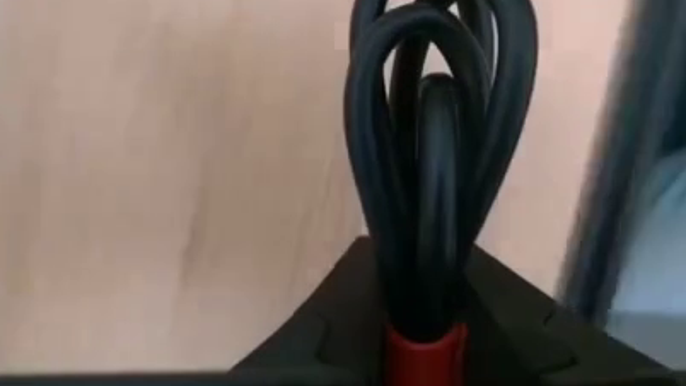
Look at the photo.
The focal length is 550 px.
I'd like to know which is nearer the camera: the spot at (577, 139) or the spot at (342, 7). Comparing the spot at (577, 139) with the spot at (342, 7), the nearer to the camera is the spot at (342, 7).
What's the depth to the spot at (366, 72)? From where the picture was taken, the spot at (366, 72) is about 3.1 inches away.
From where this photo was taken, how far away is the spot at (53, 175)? The z-distance from the camera to the spot at (53, 175) is 4.9 inches.
